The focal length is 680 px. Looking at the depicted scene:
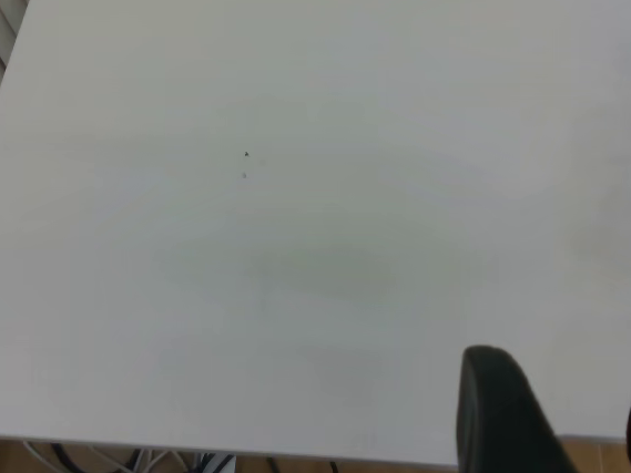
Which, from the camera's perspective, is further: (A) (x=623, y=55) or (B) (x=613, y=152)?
(A) (x=623, y=55)

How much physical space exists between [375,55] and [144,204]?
0.799 feet

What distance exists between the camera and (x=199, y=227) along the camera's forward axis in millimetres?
536

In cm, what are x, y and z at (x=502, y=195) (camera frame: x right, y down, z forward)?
(15.0, -3.3, 54.6)

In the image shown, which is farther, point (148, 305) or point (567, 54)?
point (567, 54)

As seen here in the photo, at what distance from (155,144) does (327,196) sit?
0.500ft

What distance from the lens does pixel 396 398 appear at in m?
0.47

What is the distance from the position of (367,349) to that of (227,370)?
101mm

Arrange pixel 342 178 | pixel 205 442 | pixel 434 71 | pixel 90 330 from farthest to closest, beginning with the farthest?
1. pixel 434 71
2. pixel 342 178
3. pixel 90 330
4. pixel 205 442

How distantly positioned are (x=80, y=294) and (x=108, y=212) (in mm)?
71

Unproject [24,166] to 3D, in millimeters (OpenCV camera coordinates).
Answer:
(-238, -57, 562)

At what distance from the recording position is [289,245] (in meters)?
0.53

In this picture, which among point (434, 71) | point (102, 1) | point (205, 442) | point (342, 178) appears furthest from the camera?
point (102, 1)

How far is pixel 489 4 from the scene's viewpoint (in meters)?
0.64

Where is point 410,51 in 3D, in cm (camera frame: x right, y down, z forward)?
(8.6, -16.7, 61.4)

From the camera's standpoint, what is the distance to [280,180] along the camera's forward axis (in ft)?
1.82

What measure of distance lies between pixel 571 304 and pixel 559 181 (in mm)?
106

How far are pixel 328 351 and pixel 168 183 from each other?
19.3 cm

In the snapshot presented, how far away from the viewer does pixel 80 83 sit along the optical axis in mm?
601

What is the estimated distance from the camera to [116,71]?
1.990ft

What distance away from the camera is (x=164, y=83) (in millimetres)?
600

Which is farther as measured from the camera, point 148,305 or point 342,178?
point 342,178

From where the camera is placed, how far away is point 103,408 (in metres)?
0.47
